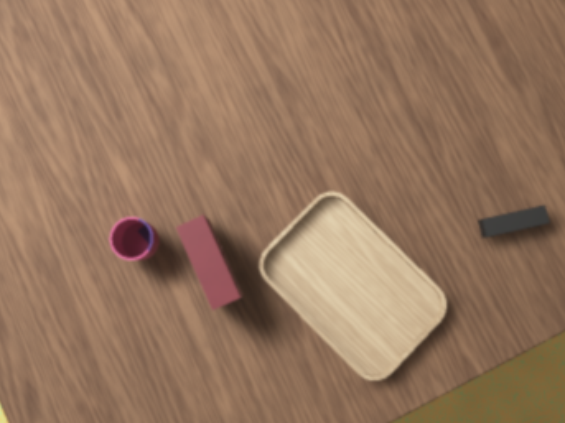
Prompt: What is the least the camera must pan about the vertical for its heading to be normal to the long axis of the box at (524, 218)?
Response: 13 deg

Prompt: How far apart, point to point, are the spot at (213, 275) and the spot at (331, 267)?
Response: 16.5cm

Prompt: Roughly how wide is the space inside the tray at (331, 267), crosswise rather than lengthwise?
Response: 13.0cm

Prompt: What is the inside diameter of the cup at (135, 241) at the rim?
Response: 4.5cm

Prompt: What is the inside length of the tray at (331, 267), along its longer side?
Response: 19.7cm

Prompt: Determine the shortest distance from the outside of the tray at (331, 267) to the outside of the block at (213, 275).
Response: 3.0cm

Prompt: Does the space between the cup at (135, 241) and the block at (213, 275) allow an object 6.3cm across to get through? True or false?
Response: false

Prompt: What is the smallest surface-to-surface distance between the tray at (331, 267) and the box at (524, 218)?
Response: 8.3cm

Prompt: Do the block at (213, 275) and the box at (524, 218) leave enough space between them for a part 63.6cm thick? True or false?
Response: false

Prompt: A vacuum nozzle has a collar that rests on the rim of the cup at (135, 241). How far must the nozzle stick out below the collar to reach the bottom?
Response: 6.4cm

